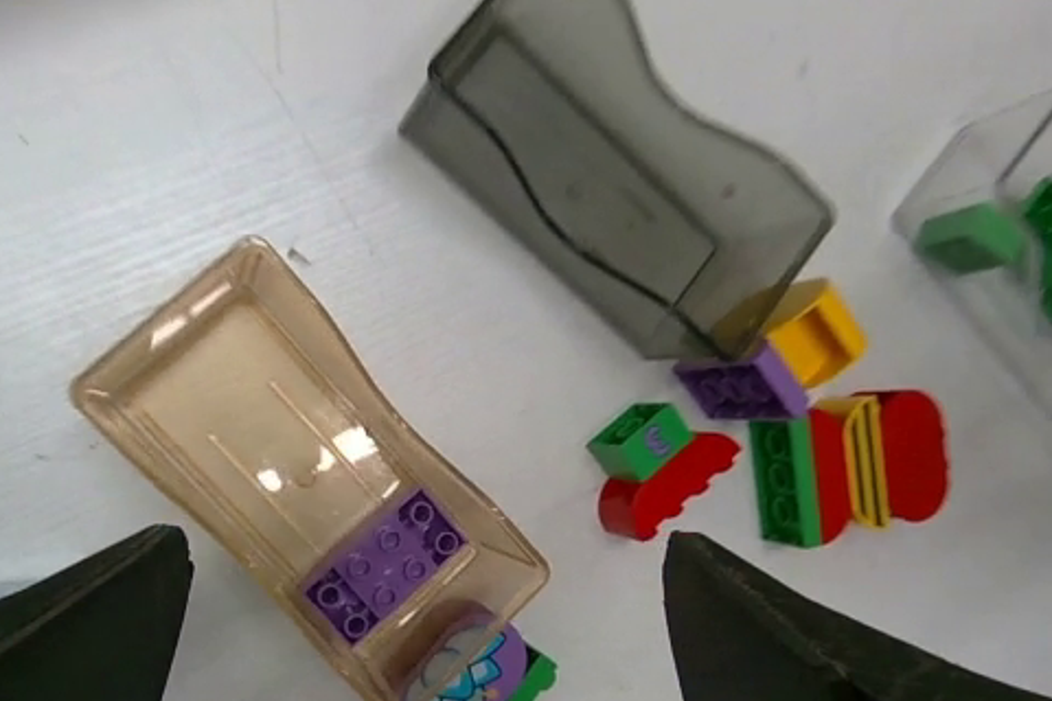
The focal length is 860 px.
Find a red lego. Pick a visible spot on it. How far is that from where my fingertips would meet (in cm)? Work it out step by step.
Where the fingertips would meet: pixel (421, 550), depth ≈ 14.9 cm
Red lego: pixel (632, 509), depth ≈ 36.4 cm
Forward = object depth - fingertip depth = 36.4 - 14.9 = 21.5 cm
Right of the fingertips ≈ 8.1 cm
Down from the fingertips ≈ 0.7 cm
Total distance = √(forward² + right² + down²) = √(21.5² + 8.1² + 0.7²) = 23.0 cm
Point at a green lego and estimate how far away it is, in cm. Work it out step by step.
Position in the image: (647, 434)
Opposite edges: (605, 472), (676, 410)
Size in pixels = √((676 - 605)² + (472 - 410)²) = 94 px
Actual size ≈ 4.1 cm
Distance = focal length · actual size / size in pixels = 860 · 4.1 / 94 = 37.5 cm
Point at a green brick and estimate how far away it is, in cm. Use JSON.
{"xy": [974, 237], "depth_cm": 40.9}
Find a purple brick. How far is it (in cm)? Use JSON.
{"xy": [755, 388], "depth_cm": 36.2}
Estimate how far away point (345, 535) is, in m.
0.358
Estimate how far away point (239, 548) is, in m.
0.344
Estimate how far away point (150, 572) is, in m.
0.135
